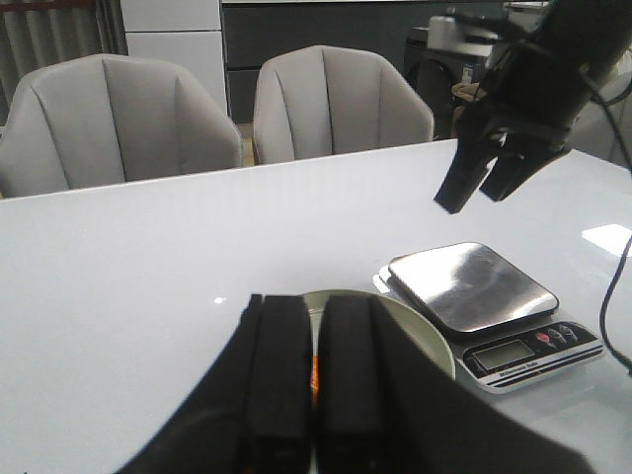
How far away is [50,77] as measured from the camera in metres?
1.050

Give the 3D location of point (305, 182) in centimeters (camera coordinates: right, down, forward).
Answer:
(-2.1, -6.1, 89.3)

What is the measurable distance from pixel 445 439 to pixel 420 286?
46.7cm

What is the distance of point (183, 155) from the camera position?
116.7 cm

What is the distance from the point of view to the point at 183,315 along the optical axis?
0.542 meters

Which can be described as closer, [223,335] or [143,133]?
[223,335]

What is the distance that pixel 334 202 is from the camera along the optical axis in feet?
2.653

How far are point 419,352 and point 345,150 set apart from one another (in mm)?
1283

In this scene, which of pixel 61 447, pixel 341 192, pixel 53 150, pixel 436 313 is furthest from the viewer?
pixel 53 150

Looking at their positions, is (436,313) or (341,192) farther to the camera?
(341,192)

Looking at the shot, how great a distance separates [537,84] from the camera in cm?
34.4

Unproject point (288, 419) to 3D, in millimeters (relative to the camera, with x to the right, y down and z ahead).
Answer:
(-4, 31, 75)

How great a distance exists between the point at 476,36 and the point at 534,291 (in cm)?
28.3

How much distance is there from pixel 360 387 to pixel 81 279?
60.3 cm

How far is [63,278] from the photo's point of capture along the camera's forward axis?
609 mm

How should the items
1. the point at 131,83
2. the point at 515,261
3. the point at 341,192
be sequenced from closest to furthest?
the point at 515,261
the point at 341,192
the point at 131,83

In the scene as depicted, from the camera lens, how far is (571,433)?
40.2cm

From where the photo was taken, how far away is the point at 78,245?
685mm

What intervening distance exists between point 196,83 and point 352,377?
1165 mm

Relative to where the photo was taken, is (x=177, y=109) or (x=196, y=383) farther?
(x=177, y=109)

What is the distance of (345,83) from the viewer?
4.328 ft

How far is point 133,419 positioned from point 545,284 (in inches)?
18.81

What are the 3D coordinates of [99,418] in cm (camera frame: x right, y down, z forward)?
(-18.6, 17.4, 41.7)
